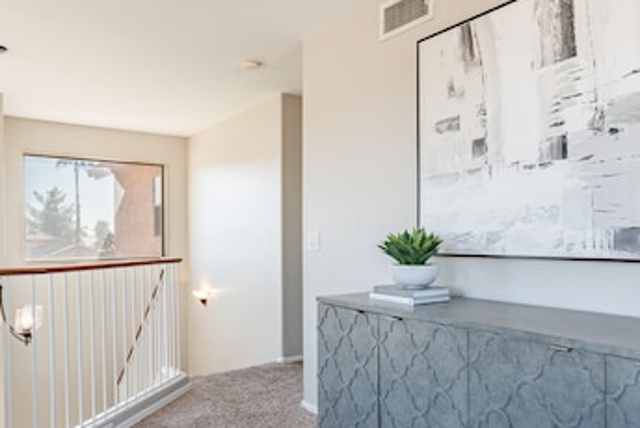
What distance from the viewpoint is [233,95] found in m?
4.97

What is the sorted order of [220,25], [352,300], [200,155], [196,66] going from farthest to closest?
1. [200,155]
2. [196,66]
3. [220,25]
4. [352,300]

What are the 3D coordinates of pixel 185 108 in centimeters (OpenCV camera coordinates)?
(-129, -102, 548)

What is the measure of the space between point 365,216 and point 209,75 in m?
2.10

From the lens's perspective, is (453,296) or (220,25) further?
(220,25)

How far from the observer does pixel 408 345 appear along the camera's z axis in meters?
1.92

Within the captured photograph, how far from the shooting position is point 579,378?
1336 mm

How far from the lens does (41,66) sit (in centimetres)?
426

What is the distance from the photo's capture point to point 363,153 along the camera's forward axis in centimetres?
300

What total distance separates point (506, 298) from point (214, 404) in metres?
2.34

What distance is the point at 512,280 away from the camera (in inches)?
82.4

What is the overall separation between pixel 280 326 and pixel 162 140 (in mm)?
3212

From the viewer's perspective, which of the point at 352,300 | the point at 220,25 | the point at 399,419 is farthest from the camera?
the point at 220,25

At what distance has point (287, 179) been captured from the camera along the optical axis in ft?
15.8

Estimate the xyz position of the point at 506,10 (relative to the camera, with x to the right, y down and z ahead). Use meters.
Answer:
(0.76, -0.82, 2.13)

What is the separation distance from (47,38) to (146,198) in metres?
3.23

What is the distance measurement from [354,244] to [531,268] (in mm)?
1241

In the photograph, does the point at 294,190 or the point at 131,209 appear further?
the point at 131,209

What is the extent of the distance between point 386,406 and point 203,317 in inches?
177

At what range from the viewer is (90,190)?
640 centimetres

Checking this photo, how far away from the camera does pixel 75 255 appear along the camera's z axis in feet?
20.4

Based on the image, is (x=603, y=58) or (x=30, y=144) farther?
(x=30, y=144)

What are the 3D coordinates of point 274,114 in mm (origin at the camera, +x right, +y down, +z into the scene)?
(-385, -882, 4929)
